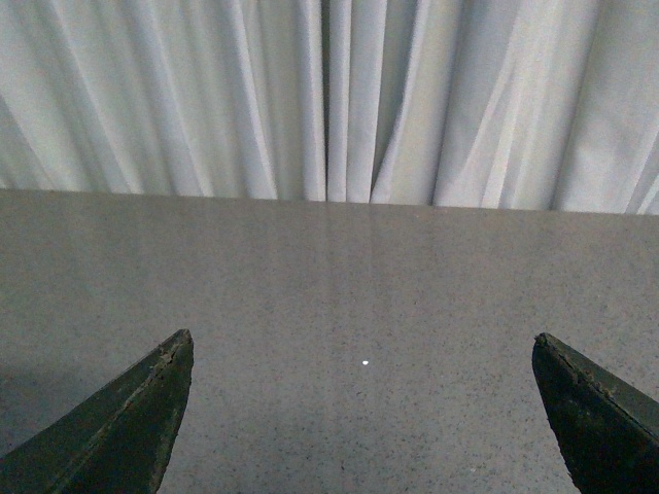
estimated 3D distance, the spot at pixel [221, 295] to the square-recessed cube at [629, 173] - No square-recessed cube in this image.
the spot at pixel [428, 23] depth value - 51.8 cm.
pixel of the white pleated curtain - [330, 98]
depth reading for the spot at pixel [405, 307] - 46.2 cm.
